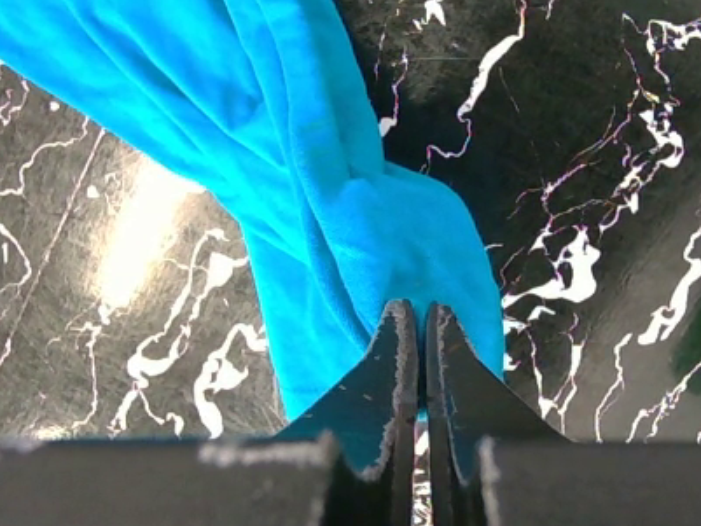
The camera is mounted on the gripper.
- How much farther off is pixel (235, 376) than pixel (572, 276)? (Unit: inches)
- about 2.1in
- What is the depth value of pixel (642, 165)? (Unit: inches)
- about 12.7in
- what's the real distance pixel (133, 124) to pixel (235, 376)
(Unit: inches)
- about 5.8in
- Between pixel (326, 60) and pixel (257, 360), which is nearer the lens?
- pixel (326, 60)
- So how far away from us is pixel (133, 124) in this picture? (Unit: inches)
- about 14.3in
